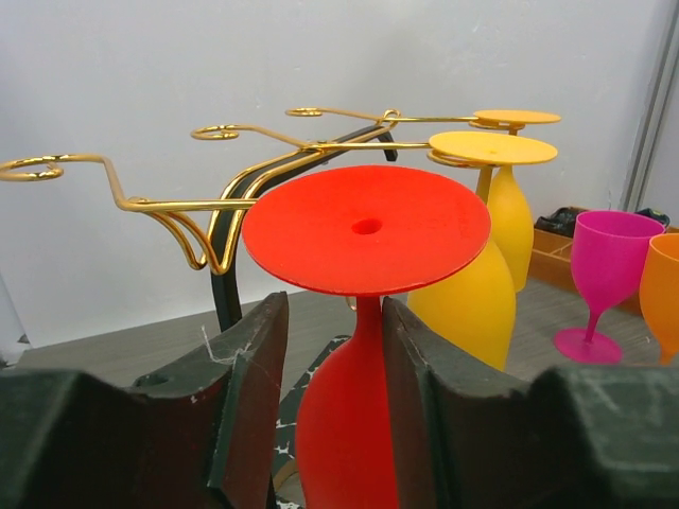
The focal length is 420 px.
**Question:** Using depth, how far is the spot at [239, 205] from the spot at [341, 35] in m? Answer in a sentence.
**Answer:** The direct distance between the spot at [239, 205] and the spot at [341, 35] works out to 0.500 m.

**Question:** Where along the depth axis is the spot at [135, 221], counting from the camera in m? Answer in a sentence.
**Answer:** The estimated depth of the spot at [135, 221] from the camera is 0.579 m.

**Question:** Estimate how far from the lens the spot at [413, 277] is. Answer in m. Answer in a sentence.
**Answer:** Looking through the camera, the spot at [413, 277] is about 0.111 m away.

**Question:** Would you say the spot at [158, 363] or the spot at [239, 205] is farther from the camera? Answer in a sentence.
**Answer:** Checking the spot at [158, 363] against the spot at [239, 205], the farther from the camera turns out to be the spot at [158, 363].

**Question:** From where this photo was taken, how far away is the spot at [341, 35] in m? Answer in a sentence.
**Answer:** The z-distance from the camera to the spot at [341, 35] is 0.581 m.

